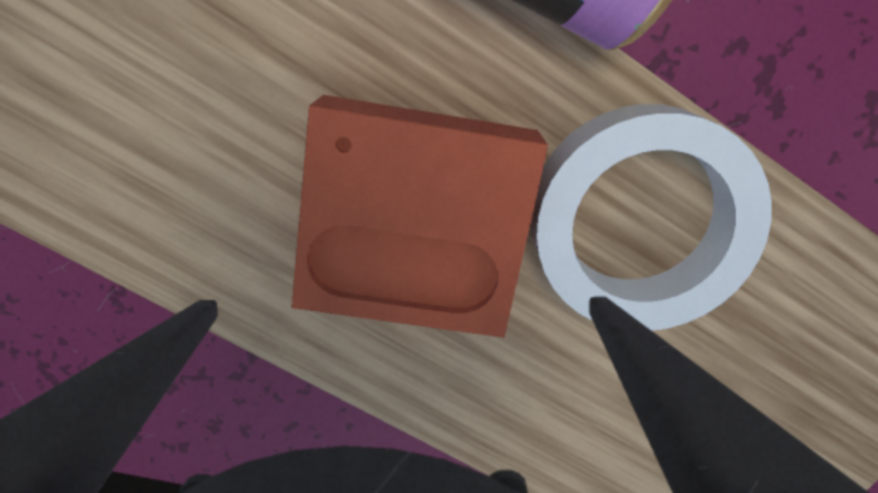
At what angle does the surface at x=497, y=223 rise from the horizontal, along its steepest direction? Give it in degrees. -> 0°
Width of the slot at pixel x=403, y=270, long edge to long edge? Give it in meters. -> 0.037 meters
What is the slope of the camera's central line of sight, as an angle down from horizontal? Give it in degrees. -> 66°
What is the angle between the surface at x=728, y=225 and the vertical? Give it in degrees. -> 1°
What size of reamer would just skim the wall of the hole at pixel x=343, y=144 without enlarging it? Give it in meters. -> 0.007 meters
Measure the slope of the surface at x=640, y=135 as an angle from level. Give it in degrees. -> 0°
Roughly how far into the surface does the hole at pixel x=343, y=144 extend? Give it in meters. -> 0.003 meters
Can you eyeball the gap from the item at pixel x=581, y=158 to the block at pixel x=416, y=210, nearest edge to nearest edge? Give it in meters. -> 0.004 meters
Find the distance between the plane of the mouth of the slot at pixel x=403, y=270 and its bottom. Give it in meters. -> 0.005 meters
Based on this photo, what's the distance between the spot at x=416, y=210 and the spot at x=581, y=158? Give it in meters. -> 0.077 meters
